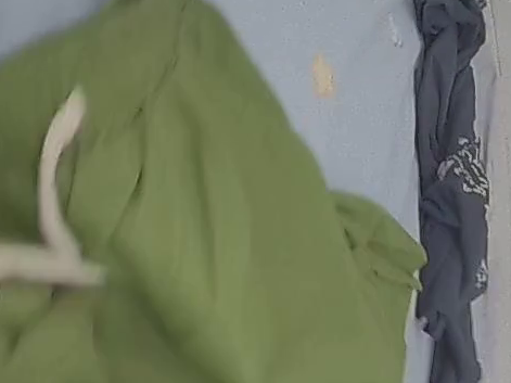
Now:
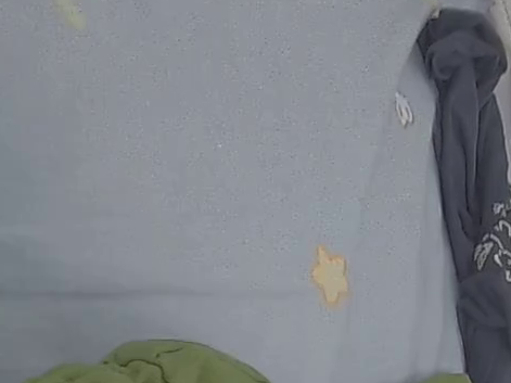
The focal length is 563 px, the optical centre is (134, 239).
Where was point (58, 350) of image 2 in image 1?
out of view
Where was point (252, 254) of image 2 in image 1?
[276, 8]
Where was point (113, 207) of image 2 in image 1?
out of view
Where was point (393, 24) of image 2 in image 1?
out of view
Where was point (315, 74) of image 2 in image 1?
out of view
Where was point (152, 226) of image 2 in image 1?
out of view
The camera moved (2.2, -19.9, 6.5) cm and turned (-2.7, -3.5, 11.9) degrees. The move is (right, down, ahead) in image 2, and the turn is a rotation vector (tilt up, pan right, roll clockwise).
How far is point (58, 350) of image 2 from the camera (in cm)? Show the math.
In image 1: out of view, so can't triangulate
Estimated depth ≈ 19.5 cm
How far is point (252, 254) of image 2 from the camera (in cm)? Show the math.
In image 1: (276, 8)
Lens distortion: too large to triangulate
Estimated depth ≈ 28.1 cm
